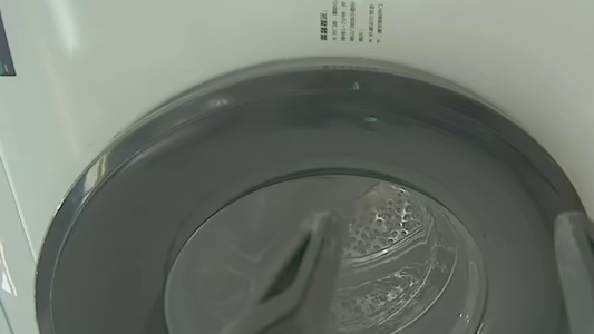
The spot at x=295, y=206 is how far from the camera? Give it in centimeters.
48.4 cm
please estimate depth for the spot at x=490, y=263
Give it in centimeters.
47.9 cm
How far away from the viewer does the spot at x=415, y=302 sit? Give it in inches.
22.0 in
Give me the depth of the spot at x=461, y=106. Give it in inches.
15.2 in
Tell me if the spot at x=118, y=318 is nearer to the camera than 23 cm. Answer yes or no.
no
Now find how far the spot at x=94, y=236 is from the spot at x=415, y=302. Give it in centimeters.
30.6 cm
